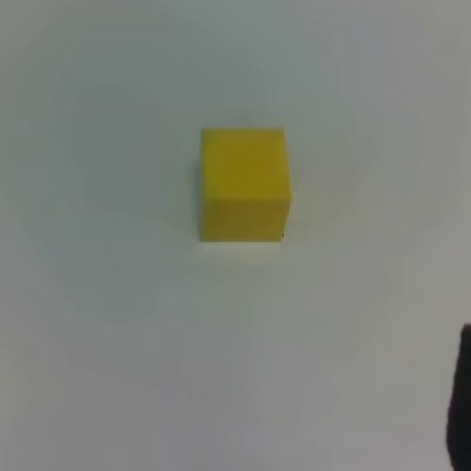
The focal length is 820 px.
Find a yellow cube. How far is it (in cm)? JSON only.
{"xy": [244, 180], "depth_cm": 36.3}
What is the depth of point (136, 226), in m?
0.40
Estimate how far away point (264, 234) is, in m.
0.38
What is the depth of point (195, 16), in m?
0.48
